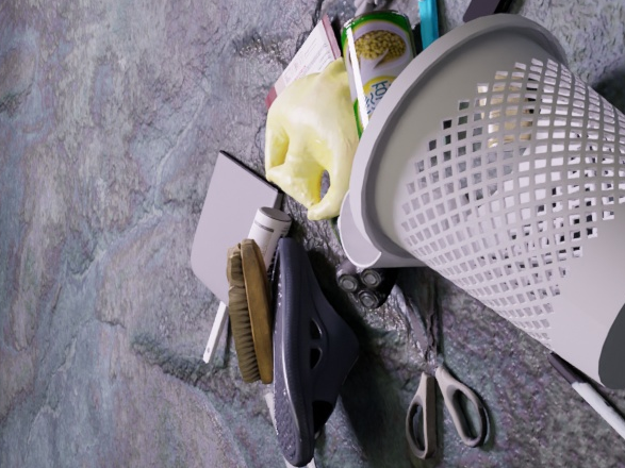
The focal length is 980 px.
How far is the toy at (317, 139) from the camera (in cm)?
97.8
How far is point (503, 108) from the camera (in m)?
0.759
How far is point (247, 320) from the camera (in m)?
1.061
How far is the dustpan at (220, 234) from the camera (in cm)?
121.3
